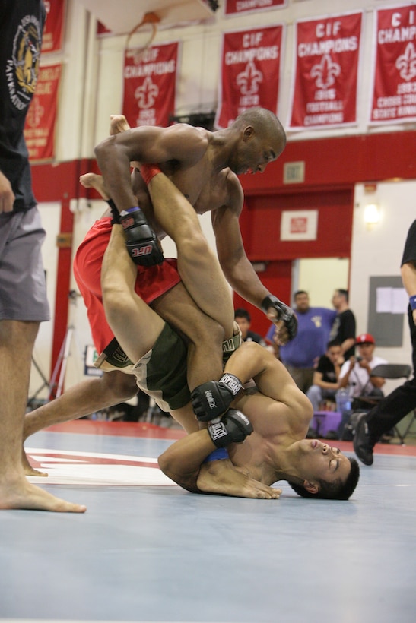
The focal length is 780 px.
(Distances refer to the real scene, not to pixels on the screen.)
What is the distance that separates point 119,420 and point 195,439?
7.15 meters

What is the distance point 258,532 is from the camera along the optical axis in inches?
73.4

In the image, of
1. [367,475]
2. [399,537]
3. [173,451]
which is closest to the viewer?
[399,537]

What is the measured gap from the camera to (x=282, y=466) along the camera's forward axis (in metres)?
2.71

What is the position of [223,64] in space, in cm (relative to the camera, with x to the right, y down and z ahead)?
(22, -354, 1122)

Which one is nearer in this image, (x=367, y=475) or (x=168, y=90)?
(x=367, y=475)

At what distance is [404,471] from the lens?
4.37 meters

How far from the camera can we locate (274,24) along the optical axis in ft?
35.5

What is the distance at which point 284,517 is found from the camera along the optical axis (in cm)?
220

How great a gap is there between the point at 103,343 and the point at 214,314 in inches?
17.1

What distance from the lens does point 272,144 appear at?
2.89 m

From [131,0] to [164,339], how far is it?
9.59m

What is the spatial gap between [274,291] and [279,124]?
816cm

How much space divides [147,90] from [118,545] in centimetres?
1119

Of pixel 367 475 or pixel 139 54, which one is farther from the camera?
pixel 139 54

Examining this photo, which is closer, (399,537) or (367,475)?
(399,537)

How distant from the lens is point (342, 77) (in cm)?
1027

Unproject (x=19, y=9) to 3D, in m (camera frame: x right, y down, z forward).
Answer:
(-0.46, -0.73, 1.89)

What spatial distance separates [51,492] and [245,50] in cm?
971

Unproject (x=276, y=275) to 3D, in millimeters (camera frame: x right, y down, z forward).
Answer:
(972, -513, 11125)

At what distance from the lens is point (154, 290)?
273 centimetres

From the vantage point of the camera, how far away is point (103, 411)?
9977mm

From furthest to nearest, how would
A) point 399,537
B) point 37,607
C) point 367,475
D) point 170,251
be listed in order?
point 170,251
point 367,475
point 399,537
point 37,607
